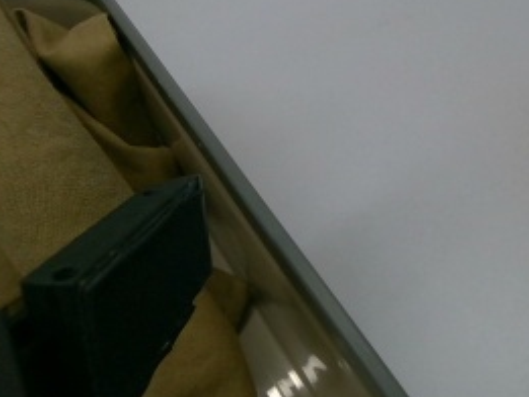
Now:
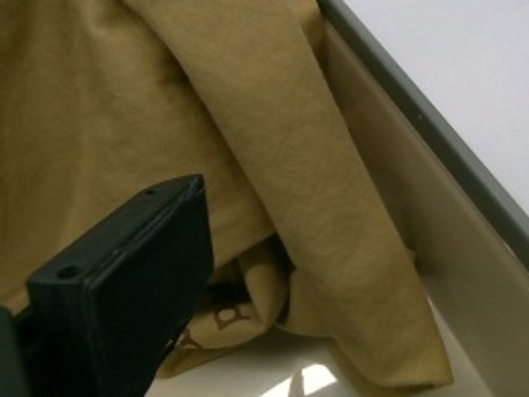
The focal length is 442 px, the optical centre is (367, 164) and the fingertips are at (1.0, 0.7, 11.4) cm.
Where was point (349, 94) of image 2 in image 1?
[165, 127]
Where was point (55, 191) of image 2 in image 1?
out of view
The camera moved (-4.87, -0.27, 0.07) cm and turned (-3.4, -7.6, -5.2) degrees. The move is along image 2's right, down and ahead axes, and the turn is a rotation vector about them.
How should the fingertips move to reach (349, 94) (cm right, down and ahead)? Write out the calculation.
Same point in image 1: (165, 127)
Lens distortion: small
With the camera's turn undone = (165, 127) rotated by (3.4, 7.6, 5.2) degrees = (236, 88)
Parallax in x = 236 - 349 = -113 px
Pixels from centre = 236 - 367 = -131 px
Depth = (focal length · move right - pixels from centre · move ahead) / parallax = (442 · (-4.87) - (-131) · 0.07) / (-113) = (-2152.54 - (-9.17)) / (-113) = -2143.37 / (-113) = 19.0 cm
Right of the camera = (x - centre x) · depth / focal length = (349 - 367) · 19.0 / 442 = -0.8 cm
Down from the camera = (y - centre y) · depth / focal length = (94 - 164) · 19.0 / 442 = -3.0 cm
From the fingertips = (right, down, depth) - fingertips = (-0.8, -3.0, 19.0) - (1.0, 0.7, 11.4) = (-1.8, -3.7, 7.6) cm
Would closing now pinch that exact spot? no
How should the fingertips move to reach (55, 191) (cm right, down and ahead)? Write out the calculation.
Same point in image 1: out of view, so can't triangulate
Estimated depth ≈ 13.8 cm
Right of the camera = (x - centre x) · depth / focal length = (55 - 367) · 13.8 / 442 = -9.7 cm
Down from the camera = (y - centre y) · depth / focal length = (191 - 164) · 13.8 / 442 = 0.8 cm
From the fingertips = (right, down, depth) - fingertips = (-9.7, 0.8, 13.8) - (1.0, 0.7, 11.4) = (-10.7, 0.1, 2.4) cm
Would closing now pinch that exact spot? no
